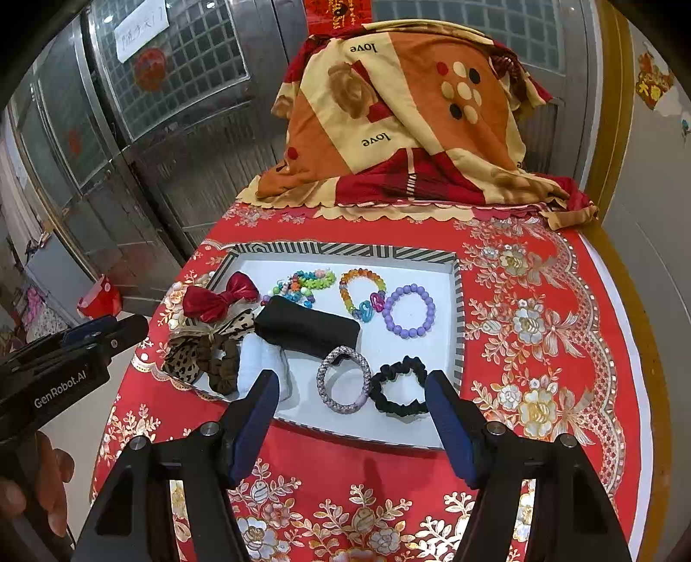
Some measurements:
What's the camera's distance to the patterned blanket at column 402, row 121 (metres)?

Looks like 0.422 m.

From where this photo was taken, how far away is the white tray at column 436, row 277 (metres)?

Maybe 0.328 m.

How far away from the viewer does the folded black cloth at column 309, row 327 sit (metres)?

Estimated at 0.269 m.

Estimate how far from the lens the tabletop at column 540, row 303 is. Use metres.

The depth is 0.280 m.

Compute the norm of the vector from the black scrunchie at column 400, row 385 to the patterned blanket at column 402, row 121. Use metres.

~0.474 m

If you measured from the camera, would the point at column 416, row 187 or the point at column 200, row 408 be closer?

Should be the point at column 200, row 408.

